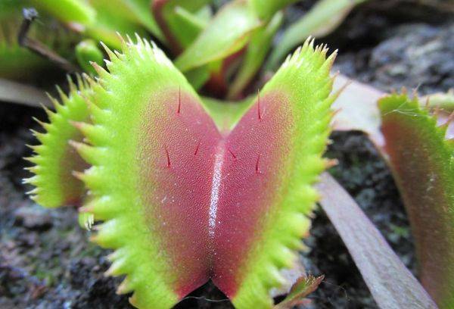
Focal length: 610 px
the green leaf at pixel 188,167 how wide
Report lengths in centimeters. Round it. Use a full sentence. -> For the green leaf at pixel 188,167, the width is 2cm.
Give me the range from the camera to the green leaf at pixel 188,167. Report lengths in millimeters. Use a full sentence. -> The green leaf at pixel 188,167 lies at roughly 54mm from the camera.
